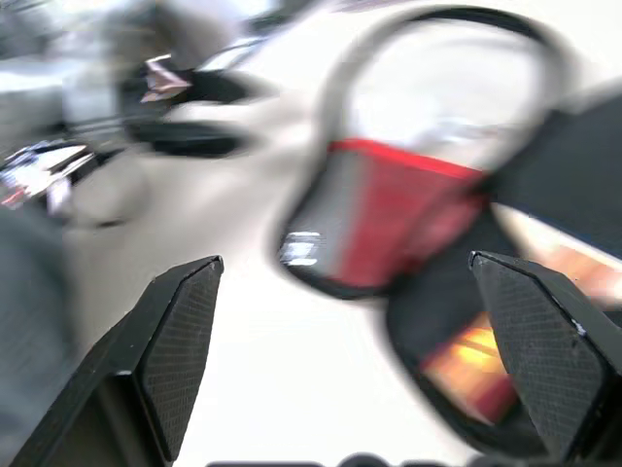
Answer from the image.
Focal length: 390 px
Q1. Under 400 mm from the camera, the surface at (82, 120)?
A: No B: Yes
A1. B: Yes

Q2. Can you tell how far the surface at (39, 128) is from the camera?
A: 1781 mm B: 482 mm C: 251 mm D: 927 mm
A2. C: 251 mm

Q3. Which is nearer in depth, the surface at (605, 327) or the surface at (502, 307)?
A: the surface at (605, 327) B: the surface at (502, 307)
A3. A: the surface at (605, 327)

Q4. Range to the surface at (150, 400)?
A: 61 mm B: 31 mm
A4. A: 61 mm

Q5. Distance from camera: which is greater, the surface at (548, 359) or the surface at (356, 309)?
A: the surface at (356, 309) B: the surface at (548, 359)
A5. A: the surface at (356, 309)

